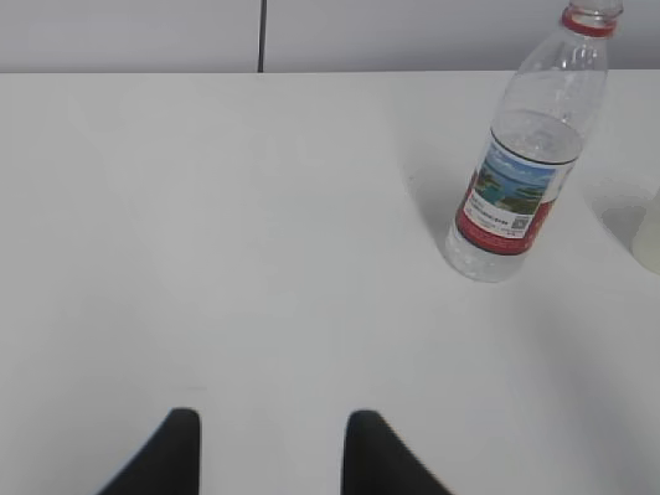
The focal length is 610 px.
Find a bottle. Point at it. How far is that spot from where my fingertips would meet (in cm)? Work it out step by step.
Where the fingertips would meet: pixel (280, 457), depth ≈ 12.0 cm
Bottle: pixel (522, 155), depth ≈ 41.0 cm
Forward = object depth − fingertip depth = 41.0 − 12.0 = 29.0 cm
Right of the fingertips ≈ 16.8 cm
Down from the fingertips ≈ -11.6 cm
Total distance = √(forward² + right² + down²) = √(29.0² + 16.8² + (-11.6)²) = 35.5 cm
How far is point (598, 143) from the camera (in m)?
0.644
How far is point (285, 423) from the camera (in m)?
0.390
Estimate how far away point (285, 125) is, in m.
0.634
